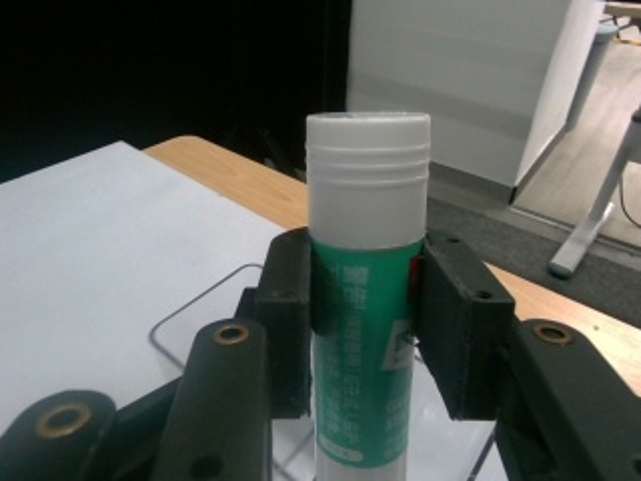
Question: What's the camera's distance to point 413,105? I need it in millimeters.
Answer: 1697 millimeters.

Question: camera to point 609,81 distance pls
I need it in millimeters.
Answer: 2838 millimeters.

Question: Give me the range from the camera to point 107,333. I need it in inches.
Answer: 12.2 inches.

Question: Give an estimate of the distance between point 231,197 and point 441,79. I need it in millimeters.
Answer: 1321 millimeters.

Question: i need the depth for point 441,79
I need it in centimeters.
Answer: 157.1 centimeters.

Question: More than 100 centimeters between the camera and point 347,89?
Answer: Yes.

